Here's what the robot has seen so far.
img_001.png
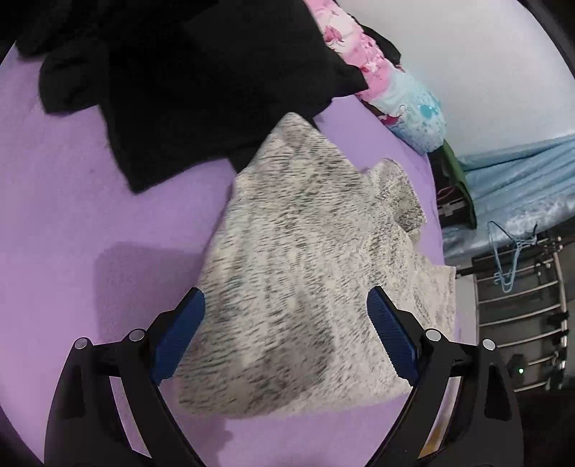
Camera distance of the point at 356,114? The z-distance from the camera to the point at 356,114 is 21.1 in.
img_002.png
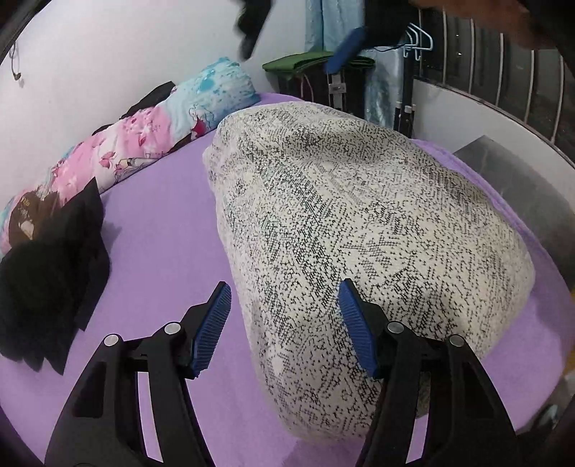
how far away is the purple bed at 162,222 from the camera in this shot Relative to the camera, the purple bed at 162,222 sits at a depth of 15.0 in.
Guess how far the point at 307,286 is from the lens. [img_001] The z-distance from the camera to the point at 307,286 is 7.3 in.
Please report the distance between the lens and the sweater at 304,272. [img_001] In camera coordinates, the sweater at 304,272 has a depth of 7.7 in.
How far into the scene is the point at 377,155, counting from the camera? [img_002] The point at 377,155 is at a depth of 7.6 in.
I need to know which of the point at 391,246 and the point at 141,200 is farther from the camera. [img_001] From the camera's viewpoint, the farther of the point at 391,246 and the point at 141,200 is the point at 391,246.
